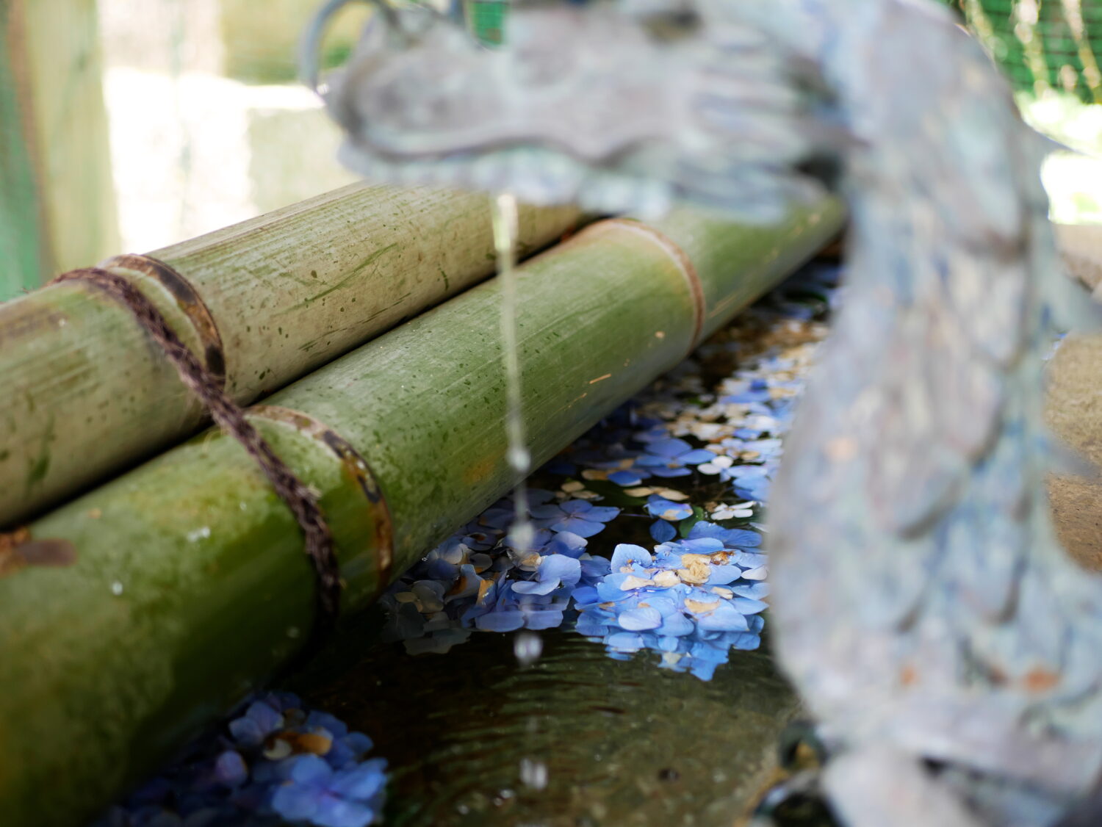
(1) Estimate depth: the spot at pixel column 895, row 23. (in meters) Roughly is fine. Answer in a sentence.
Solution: Relative to the camera, the spot at pixel column 895, row 23 sits at a depth of 0.46 m.
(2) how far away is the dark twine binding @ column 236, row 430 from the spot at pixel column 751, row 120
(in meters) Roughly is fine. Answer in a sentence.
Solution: The vector from the spot at pixel column 751, row 120 to the dark twine binding @ column 236, row 430 has a length of 0.27 m.
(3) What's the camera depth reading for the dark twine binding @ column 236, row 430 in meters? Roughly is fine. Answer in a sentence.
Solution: The camera's distance to the dark twine binding @ column 236, row 430 comes out to 0.63 m.
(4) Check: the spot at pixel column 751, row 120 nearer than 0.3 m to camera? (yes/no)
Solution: no
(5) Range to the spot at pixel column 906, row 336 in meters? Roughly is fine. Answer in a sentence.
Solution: Seen from the camera, the spot at pixel column 906, row 336 lies at a depth of 0.47 m.
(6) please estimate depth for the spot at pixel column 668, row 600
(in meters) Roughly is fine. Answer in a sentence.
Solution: Looking through the camera, the spot at pixel column 668, row 600 is about 0.71 m away.
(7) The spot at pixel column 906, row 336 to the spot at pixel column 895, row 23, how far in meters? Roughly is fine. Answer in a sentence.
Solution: distance from the spot at pixel column 906, row 336 to the spot at pixel column 895, row 23 is roughly 0.09 m
